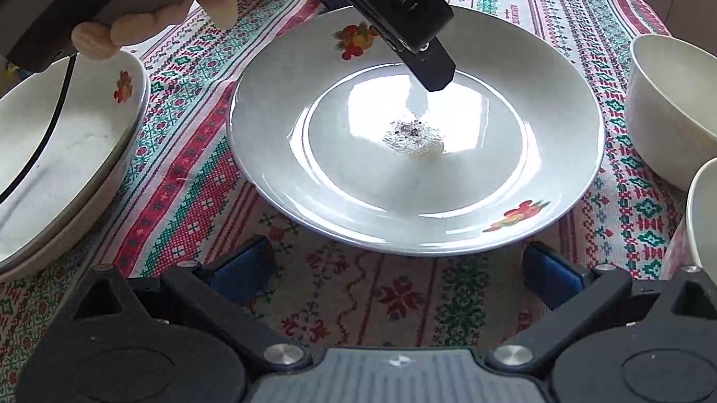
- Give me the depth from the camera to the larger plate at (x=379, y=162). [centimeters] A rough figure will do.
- 19 cm
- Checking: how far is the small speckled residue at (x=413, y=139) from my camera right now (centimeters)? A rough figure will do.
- 20 cm
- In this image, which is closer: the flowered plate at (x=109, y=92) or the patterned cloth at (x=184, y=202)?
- the patterned cloth
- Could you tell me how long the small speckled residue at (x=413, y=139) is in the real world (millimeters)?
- 31 mm
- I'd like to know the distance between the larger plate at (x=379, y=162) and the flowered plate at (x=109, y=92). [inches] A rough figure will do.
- 7 in
